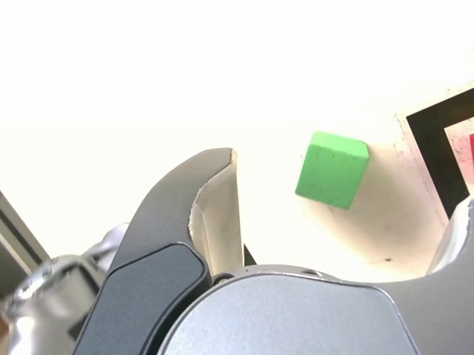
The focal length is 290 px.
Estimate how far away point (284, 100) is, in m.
0.23
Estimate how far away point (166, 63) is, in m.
0.25
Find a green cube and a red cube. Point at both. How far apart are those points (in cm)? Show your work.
Green cube: at (332, 169), depth ~ 19.3 cm
Red cube: at (472, 157), depth ~ 19.9 cm
Gap in the image plane ~ 10.0 cm
Depth gap = 19.9 - 19.3 = 0.6 cm
Distance = sqrt(gap in the image plane**2 + depth gap**2) = sqrt(10.0**2 + 0.6**2) = 10.0 cm
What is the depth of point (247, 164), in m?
0.26
